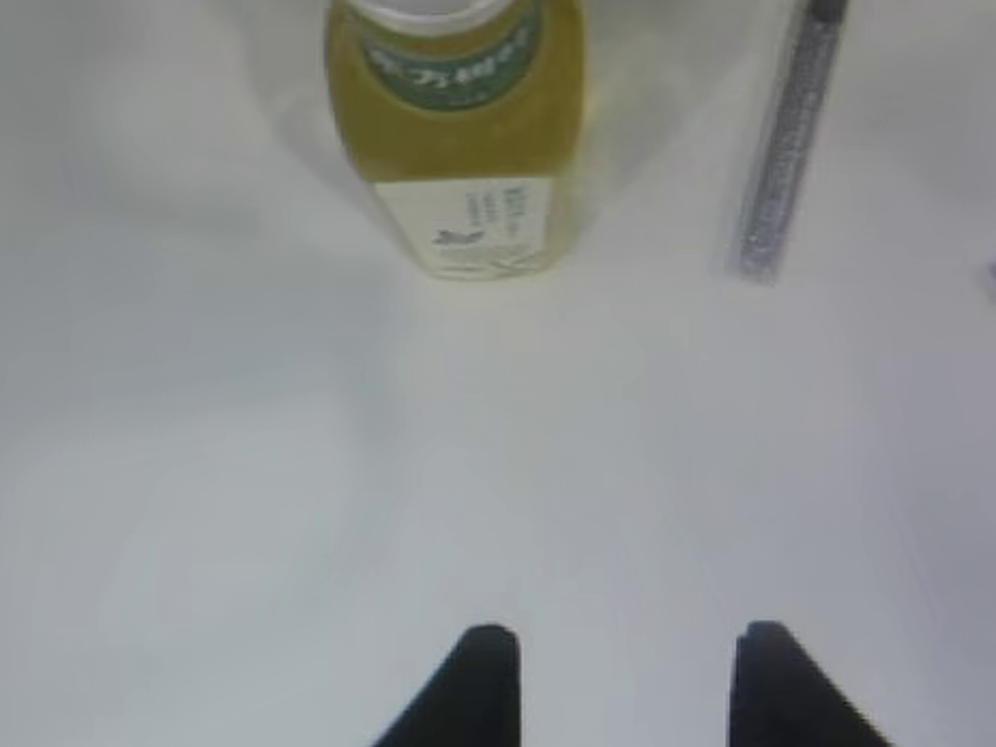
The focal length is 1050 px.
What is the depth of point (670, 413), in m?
0.376
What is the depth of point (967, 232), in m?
0.385
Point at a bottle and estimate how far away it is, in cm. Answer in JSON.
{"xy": [453, 35], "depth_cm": 19.6}
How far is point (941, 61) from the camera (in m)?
0.389
